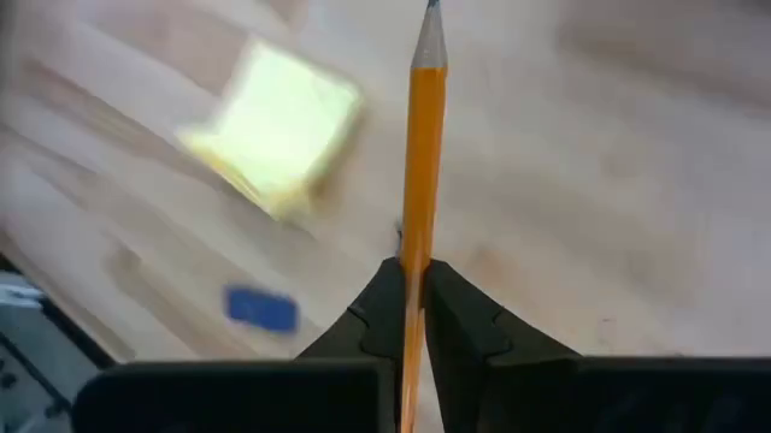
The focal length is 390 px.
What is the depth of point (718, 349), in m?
0.152
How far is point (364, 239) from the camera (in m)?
0.209
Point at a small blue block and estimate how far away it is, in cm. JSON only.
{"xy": [260, 308], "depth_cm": 24.1}
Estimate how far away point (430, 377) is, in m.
0.203
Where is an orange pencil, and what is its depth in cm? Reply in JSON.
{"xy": [429, 61], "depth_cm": 8.0}
